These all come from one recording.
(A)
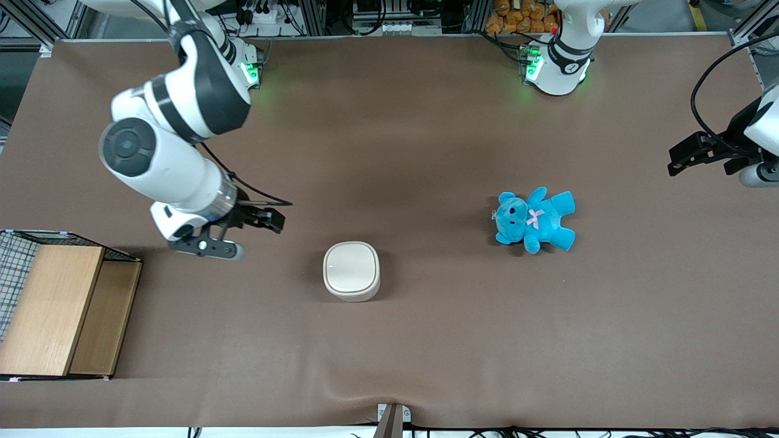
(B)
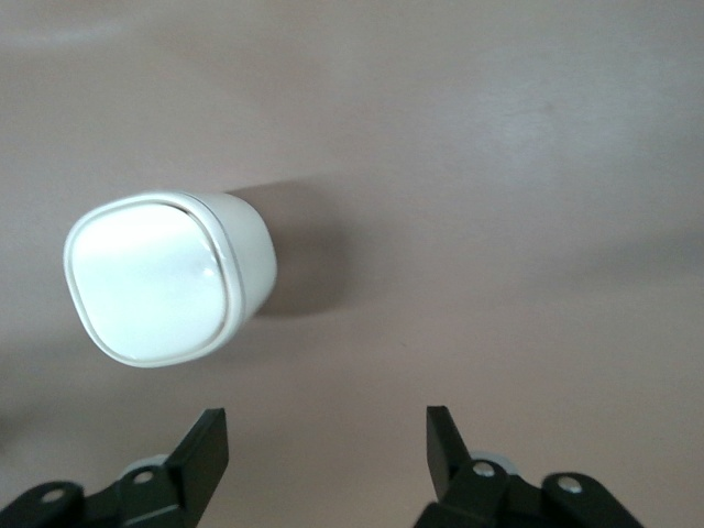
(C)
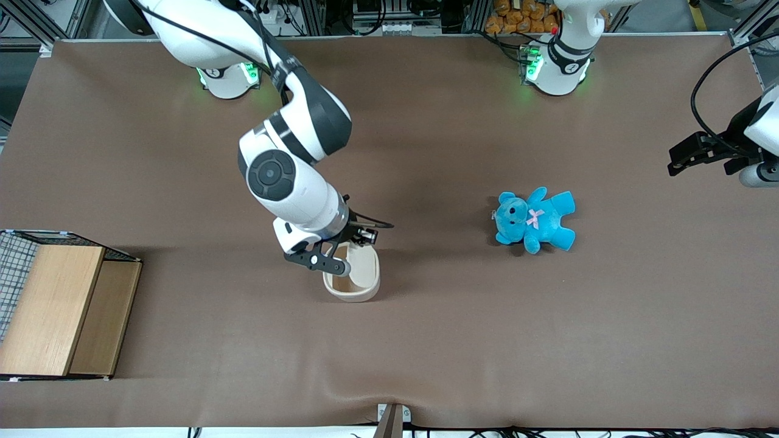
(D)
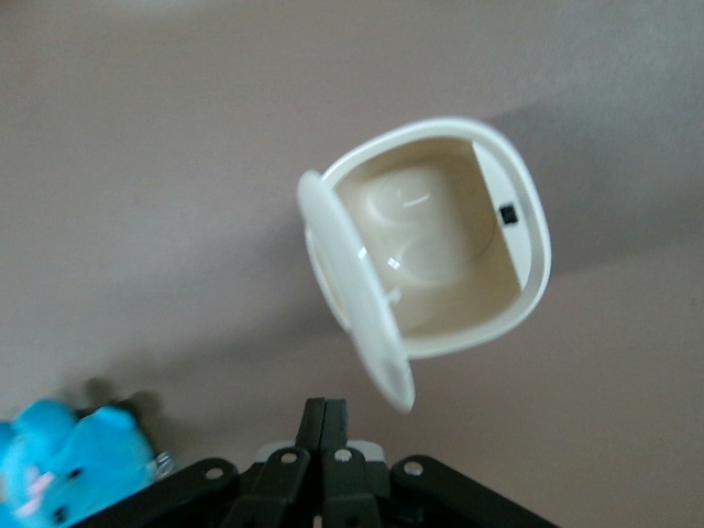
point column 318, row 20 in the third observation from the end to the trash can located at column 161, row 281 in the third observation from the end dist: 275 mm
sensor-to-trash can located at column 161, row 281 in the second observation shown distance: 311 mm
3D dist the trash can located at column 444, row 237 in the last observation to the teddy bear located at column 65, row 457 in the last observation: 460 mm
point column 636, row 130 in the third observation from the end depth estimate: 383 mm
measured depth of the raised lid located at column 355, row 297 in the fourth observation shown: 221 mm
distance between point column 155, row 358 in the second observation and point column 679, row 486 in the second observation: 534 mm
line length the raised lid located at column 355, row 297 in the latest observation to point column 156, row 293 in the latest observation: 314 mm
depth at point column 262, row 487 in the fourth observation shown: 94 mm
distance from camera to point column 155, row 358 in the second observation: 325 mm
